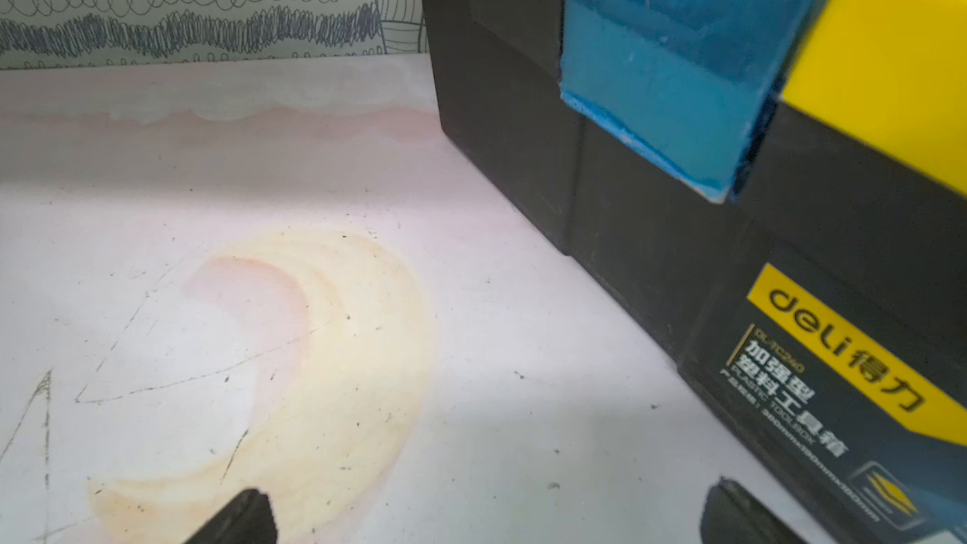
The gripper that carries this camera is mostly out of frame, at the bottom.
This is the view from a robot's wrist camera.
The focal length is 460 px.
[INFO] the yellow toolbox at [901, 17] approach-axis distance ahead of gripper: 18 mm
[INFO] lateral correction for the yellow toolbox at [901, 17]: right
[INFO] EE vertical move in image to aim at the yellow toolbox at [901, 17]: up
